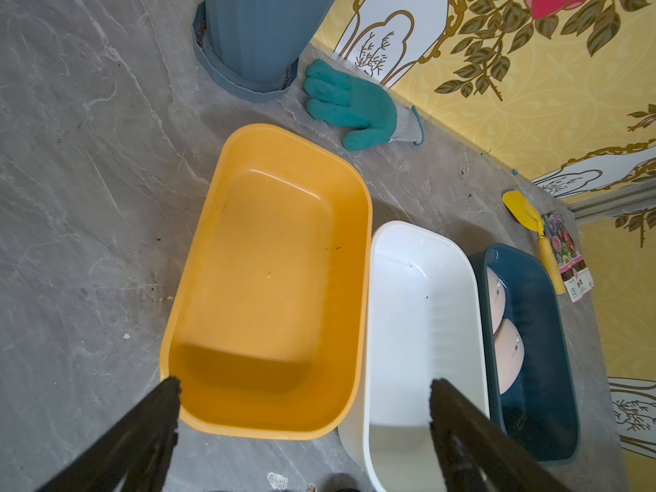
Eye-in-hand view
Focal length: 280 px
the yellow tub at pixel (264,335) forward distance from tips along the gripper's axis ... 14.2 cm
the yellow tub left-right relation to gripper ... left
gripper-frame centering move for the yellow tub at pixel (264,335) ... left: 3.6 cm and down: 11.7 cm
